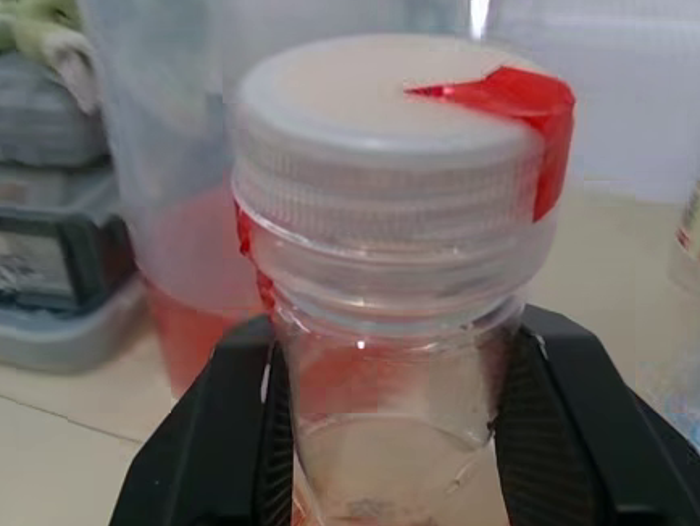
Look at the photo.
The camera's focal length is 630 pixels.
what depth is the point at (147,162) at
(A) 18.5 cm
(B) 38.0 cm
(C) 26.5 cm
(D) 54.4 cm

(C) 26.5 cm

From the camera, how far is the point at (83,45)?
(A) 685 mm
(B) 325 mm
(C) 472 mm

(B) 325 mm

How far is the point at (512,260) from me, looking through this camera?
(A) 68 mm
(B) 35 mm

(A) 68 mm

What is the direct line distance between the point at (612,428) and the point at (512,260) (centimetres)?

2.0 cm

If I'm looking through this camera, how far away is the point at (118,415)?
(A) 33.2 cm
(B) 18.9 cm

(A) 33.2 cm

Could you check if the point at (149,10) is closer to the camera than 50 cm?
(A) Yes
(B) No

(A) Yes

